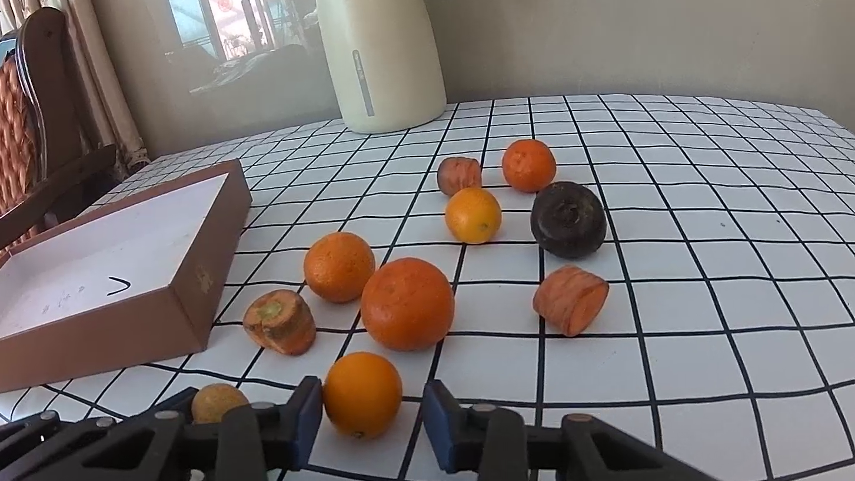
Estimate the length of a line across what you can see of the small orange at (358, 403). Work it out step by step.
Physical span ≈ 2.8 cm
Edge pixels: (349, 434), (375, 353)
Span in the image = √((375 - 349)² + (434 - 353)²) = 85 px
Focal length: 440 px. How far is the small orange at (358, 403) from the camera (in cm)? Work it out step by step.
Depth = focal length · physical span / span in the image = 440 · 2.8 / 85 = 14.5 cm
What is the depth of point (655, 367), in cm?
15.5
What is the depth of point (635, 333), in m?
0.17
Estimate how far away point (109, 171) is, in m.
0.74
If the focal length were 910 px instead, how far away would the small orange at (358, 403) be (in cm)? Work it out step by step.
Depth = focal length · physical span / span in the image = 910 · 2.8 / 85 = 30.0 cm
